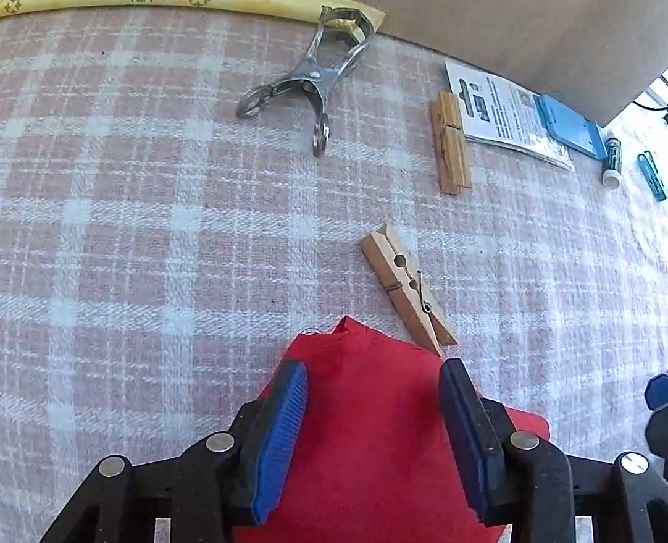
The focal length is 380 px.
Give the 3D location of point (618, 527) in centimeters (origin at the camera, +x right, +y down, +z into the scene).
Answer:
(5.2, 5.0, 4.4)

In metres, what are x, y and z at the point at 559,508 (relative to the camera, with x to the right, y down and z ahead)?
(0.039, 0.043, 0.049)

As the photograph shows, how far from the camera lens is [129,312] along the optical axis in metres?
0.138

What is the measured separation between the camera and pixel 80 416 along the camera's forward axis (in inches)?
4.78

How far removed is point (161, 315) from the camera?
5.59 inches

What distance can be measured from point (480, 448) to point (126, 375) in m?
0.129

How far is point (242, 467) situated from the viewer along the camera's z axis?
0.071m

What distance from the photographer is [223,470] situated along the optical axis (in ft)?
0.227

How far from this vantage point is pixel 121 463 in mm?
68

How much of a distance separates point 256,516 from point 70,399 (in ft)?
0.368

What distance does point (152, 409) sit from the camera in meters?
0.132

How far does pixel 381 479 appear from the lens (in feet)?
0.341

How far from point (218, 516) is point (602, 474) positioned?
7.9cm

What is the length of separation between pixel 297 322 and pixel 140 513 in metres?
0.105

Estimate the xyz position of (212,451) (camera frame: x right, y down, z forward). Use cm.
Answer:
(-2.7, 3.9, 7.3)

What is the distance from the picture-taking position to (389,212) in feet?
0.599

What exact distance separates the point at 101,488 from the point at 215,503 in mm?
27

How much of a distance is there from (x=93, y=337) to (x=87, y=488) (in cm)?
8.8
